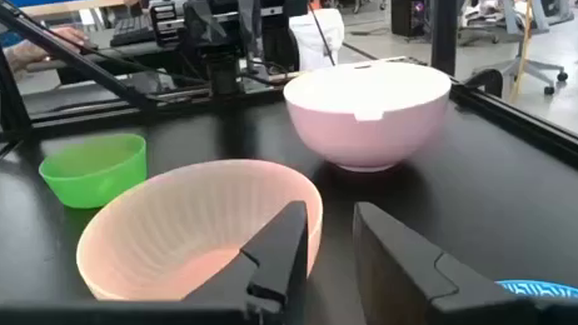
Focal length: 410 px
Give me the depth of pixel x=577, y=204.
approx. 37.7cm

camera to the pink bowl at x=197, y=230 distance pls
approx. 36.8cm

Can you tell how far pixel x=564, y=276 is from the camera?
approx. 30.1cm

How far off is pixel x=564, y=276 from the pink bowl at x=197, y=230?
approx. 29.6cm

